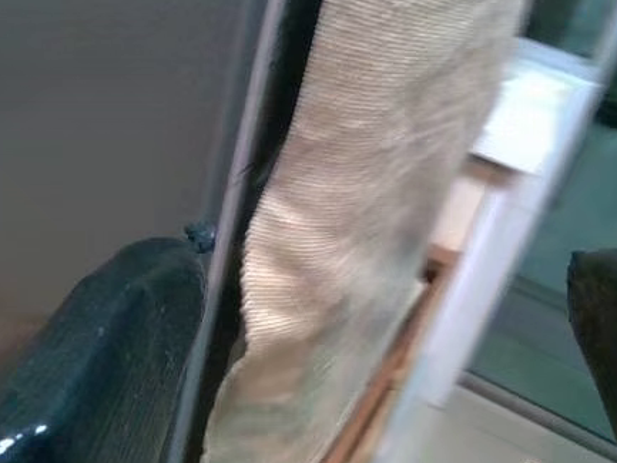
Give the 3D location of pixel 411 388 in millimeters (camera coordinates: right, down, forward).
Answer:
(144, 219, 812)

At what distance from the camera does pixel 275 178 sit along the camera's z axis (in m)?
0.204

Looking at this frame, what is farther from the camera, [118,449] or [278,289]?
[278,289]

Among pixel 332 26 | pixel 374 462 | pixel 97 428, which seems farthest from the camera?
pixel 374 462

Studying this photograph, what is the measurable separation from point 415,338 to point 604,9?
2.319 ft

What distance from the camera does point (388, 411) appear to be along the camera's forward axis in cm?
82.1

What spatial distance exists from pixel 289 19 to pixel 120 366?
0.486ft

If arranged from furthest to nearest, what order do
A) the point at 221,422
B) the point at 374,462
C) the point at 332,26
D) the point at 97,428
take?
the point at 374,462 → the point at 221,422 → the point at 332,26 → the point at 97,428

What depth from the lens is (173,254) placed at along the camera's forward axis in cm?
8.9

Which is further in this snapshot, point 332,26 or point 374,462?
point 374,462

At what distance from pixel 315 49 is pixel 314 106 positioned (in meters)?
0.019

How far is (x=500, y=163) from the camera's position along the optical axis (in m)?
0.674

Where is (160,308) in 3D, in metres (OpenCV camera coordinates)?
(-0.020, 0.010, 0.080)

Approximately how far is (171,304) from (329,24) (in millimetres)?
128

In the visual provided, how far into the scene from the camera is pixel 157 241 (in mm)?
94

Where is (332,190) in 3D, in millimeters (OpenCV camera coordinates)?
(9, -15, 216)

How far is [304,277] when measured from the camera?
0.227 metres

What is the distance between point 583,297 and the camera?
92 mm

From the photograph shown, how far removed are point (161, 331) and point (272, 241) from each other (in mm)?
132

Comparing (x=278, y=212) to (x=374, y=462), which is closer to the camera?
(x=278, y=212)

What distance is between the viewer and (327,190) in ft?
0.705

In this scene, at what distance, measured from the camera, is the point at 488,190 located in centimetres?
70.2
